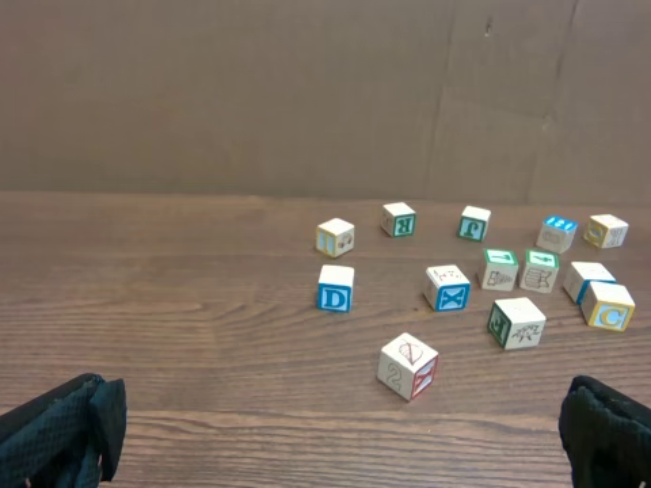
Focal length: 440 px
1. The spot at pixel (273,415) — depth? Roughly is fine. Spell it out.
Thirty centimetres
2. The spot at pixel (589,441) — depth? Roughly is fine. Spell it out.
Eight centimetres
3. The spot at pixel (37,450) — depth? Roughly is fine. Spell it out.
Seven centimetres
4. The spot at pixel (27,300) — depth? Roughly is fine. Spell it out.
Forty centimetres
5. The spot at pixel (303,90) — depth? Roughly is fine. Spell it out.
Fifty-eight centimetres
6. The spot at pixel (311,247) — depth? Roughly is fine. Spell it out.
Fifty centimetres
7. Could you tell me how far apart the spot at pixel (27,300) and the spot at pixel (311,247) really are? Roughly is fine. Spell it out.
Twenty-eight centimetres
